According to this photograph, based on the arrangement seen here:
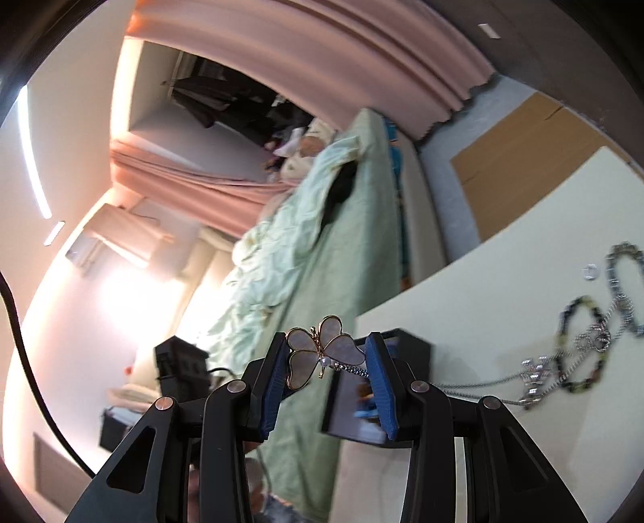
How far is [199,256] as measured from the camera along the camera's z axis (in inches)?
92.43

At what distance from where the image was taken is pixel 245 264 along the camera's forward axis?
1557 millimetres

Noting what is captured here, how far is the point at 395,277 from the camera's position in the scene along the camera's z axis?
524 mm

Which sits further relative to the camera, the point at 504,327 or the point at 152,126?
the point at 152,126

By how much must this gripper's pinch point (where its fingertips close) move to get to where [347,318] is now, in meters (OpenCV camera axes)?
(0.039, 0.037, 0.306)

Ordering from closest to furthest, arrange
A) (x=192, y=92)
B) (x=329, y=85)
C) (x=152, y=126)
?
(x=329, y=85) < (x=192, y=92) < (x=152, y=126)

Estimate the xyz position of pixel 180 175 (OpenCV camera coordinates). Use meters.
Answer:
(-1.303, -0.910, 1.815)

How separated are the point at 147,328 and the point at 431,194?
2429 mm

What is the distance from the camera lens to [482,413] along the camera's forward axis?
5.9cm

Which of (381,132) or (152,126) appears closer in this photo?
(381,132)

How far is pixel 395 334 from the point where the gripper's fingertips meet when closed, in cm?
11.8

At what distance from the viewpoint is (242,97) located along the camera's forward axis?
5.769 feet

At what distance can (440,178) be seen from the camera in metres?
1.105

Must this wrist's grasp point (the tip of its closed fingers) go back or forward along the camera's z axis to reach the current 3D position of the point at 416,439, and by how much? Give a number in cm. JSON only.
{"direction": "back", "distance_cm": 7.1}

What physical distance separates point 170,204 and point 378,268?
251.2 cm

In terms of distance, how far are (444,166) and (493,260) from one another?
45.24 inches

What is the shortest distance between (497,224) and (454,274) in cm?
64.7

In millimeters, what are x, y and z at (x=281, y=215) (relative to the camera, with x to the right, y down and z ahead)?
(-242, -338, 1328)

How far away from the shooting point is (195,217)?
2.269 meters

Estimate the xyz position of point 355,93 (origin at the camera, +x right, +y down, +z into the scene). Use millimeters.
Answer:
(179, -1105, 1183)

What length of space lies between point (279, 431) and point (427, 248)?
622 millimetres

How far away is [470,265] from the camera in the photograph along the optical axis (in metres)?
0.245

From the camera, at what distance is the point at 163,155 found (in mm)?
1771

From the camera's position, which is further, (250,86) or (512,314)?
(250,86)

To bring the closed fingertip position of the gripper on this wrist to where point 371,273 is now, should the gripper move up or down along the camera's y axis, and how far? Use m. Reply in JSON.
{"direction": "up", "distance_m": 0.043}

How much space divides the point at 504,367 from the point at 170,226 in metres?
2.879

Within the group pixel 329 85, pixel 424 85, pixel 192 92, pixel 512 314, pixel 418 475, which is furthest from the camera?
pixel 192 92
